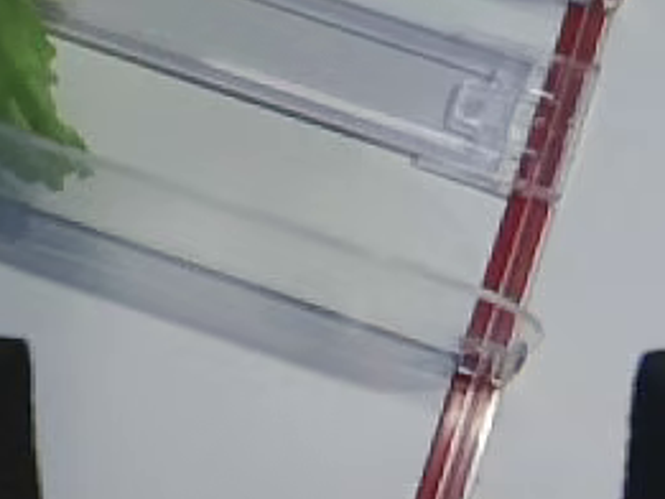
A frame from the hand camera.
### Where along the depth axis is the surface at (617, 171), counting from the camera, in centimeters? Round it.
31 centimeters

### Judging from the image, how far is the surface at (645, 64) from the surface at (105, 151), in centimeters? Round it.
14 centimeters

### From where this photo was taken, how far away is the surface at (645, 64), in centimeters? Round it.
32 centimeters

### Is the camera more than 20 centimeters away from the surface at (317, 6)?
yes

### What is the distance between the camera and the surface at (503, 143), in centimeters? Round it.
31 centimeters

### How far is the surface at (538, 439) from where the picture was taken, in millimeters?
289 millimeters

